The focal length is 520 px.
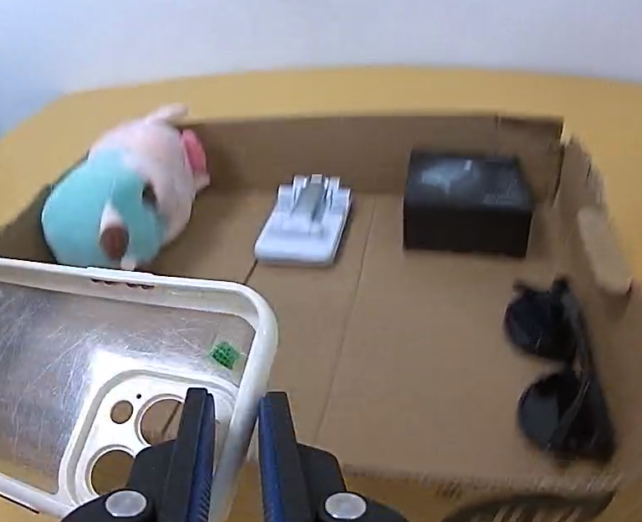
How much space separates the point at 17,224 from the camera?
359mm

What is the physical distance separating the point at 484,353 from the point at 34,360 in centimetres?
26.5

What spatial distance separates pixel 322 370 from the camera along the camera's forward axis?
0.319 m

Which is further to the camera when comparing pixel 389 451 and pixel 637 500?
pixel 389 451

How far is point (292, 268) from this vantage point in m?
0.406

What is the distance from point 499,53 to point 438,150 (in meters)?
0.505

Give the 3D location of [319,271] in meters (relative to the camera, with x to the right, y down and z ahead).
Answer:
(-0.001, 0.008, 0.401)

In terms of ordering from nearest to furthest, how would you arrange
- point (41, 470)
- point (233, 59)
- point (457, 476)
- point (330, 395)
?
point (41, 470), point (457, 476), point (330, 395), point (233, 59)

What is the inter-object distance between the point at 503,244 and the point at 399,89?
45.8cm

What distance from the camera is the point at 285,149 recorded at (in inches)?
19.16

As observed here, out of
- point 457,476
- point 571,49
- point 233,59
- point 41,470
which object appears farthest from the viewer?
point 233,59

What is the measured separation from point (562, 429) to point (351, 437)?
11.7cm

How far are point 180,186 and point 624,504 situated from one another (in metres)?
0.390

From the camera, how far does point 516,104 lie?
688mm

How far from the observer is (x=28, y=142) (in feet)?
2.536

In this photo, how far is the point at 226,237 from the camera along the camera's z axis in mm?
448

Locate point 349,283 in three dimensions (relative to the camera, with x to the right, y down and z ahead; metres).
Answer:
(0.021, 0.016, 0.385)

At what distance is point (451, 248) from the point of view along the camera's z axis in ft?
1.294

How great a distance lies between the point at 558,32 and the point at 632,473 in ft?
2.645

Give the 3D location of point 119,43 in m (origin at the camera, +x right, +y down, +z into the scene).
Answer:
(-0.400, -0.453, 0.935)

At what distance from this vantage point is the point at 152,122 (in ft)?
1.427

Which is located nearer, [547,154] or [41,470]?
[41,470]

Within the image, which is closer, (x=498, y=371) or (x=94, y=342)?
(x=94, y=342)
